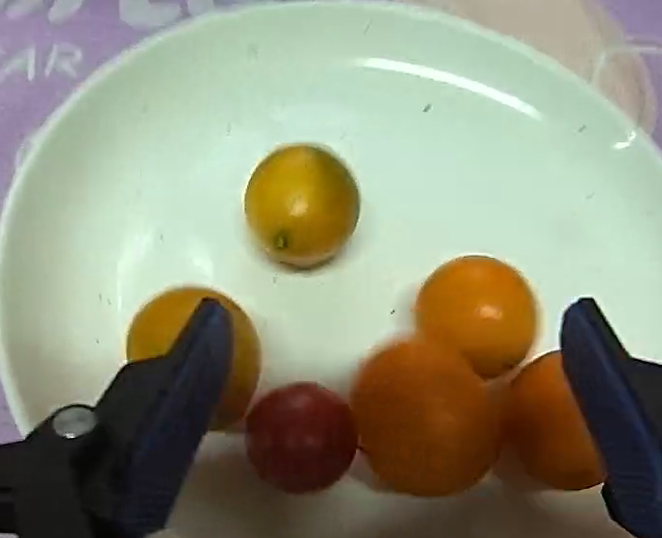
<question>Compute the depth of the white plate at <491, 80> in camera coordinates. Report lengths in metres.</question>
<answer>Around 0.252 metres.</answer>
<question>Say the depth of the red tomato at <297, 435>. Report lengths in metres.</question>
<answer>Around 0.146 metres.</answer>
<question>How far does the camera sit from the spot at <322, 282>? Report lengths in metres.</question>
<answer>Around 0.205 metres.</answer>
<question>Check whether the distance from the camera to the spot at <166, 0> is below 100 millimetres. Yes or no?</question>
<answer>No.</answer>
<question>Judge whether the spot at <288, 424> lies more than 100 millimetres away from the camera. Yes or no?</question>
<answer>Yes.</answer>
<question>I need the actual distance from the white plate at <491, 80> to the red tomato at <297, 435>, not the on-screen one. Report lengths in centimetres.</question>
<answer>Around 18.5 centimetres.</answer>
